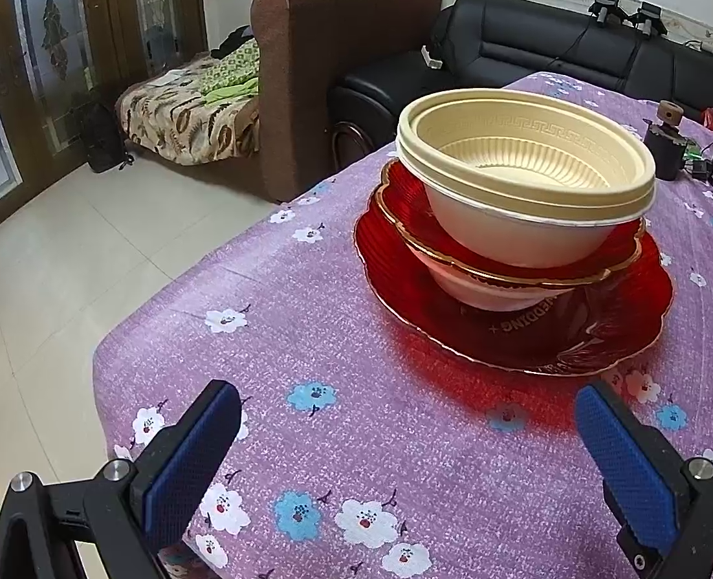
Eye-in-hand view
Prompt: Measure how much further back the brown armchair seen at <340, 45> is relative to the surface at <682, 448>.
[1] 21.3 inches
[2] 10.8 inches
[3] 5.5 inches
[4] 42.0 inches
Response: [4] 42.0 inches

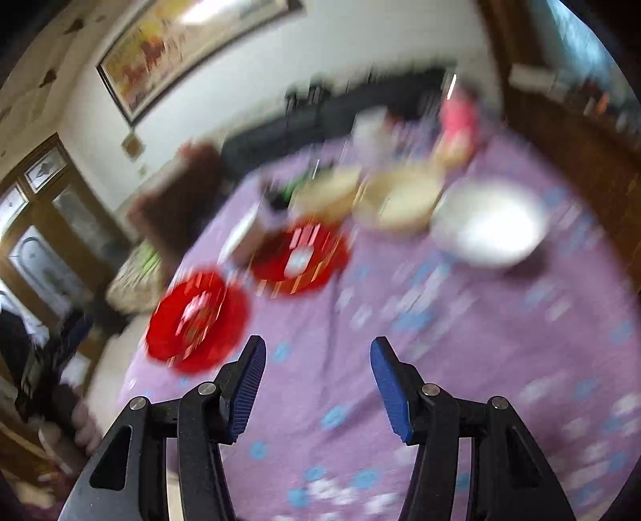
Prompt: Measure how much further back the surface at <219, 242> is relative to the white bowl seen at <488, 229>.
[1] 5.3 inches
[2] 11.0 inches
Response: [2] 11.0 inches

